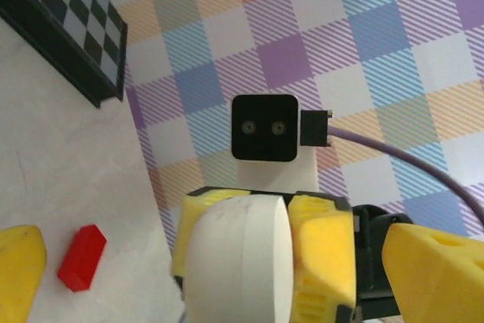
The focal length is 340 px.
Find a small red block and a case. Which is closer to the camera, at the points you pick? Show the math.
Small red block: pixel (82, 256), depth ≈ 35.4 cm
Case: pixel (242, 254), depth ≈ 8.4 cm
Depths: 8.4 < 35.4
Answer: case
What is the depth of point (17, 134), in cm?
34.8
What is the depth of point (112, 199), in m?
0.48
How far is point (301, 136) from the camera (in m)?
0.21
